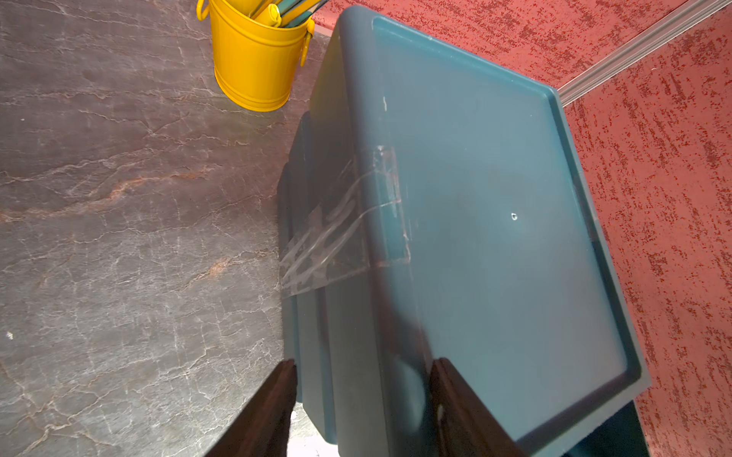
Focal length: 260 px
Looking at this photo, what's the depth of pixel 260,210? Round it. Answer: approximately 30 cm
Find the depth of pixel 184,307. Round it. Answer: approximately 25 cm
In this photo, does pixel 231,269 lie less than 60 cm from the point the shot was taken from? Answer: yep
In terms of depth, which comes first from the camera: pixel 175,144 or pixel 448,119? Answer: pixel 448,119
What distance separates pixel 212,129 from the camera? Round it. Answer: approximately 30 cm
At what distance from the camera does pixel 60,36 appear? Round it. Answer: approximately 26 cm
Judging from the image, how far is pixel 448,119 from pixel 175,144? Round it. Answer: approximately 29 cm
